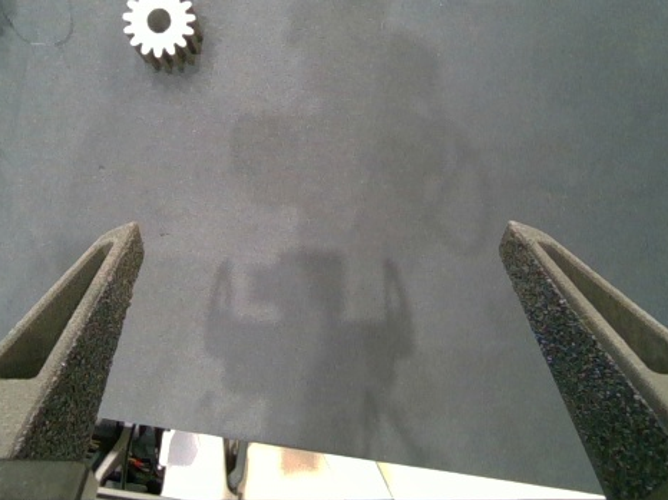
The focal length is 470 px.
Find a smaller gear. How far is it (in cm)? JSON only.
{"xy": [162, 29], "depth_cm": 28.3}
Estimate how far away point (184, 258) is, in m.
0.30
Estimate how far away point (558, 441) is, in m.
0.30
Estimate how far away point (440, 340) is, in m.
0.30
